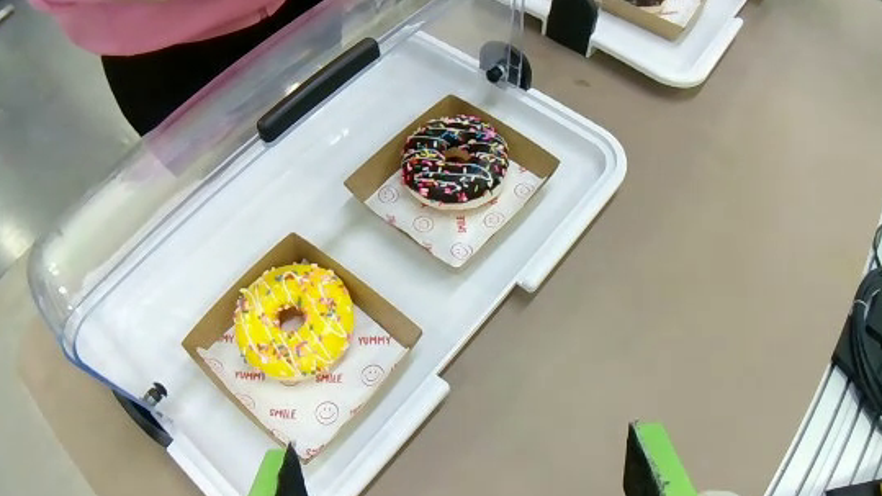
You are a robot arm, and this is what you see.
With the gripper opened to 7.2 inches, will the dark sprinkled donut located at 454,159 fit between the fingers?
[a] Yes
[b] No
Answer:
a
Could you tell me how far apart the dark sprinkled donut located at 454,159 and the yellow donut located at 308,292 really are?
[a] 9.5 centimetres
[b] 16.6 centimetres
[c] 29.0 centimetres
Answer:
b
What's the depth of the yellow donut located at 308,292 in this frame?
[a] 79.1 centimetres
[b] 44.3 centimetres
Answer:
b
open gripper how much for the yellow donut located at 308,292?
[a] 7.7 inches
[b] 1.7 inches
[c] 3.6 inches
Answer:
c
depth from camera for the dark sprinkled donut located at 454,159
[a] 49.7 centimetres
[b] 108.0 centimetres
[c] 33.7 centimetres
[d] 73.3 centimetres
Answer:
a
